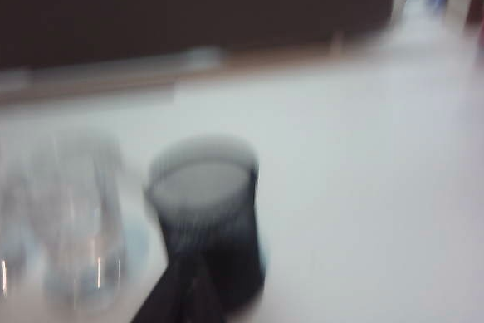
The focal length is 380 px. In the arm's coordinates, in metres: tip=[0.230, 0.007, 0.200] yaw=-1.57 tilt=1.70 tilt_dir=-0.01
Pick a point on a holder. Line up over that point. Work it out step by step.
Holder: pixel (204, 211)
Where the gripper would land: below the picture
Gap right in the picture ≈ -0.020 m
Gap up in the picture ≈ 0.150 m
Picture right, in the arm's axes = (cos(yaw), sin(yaw)) = (cos(-1.57), sin(-1.57)) = (0.001, -1.000)
Picture up, in the arm's axes = (-sin(yaw), cos(yaw)) = (1.000, 0.001)
Move = gap right · picture right + gap up · picture up = -0.020 · (0.001, -1.000) + 0.150 · (1.000, 0.001) = (0.150, 0.020) m
Target = tip + move = (0.230, 0.007) + (0.150, 0.020) = (0.380, 0.027) m
Length of the move = √(0.150² + 0.020²) = 0.151 m
Lined up before moving (within 0.02 m)? 0.151 ≥ 0.02, so no
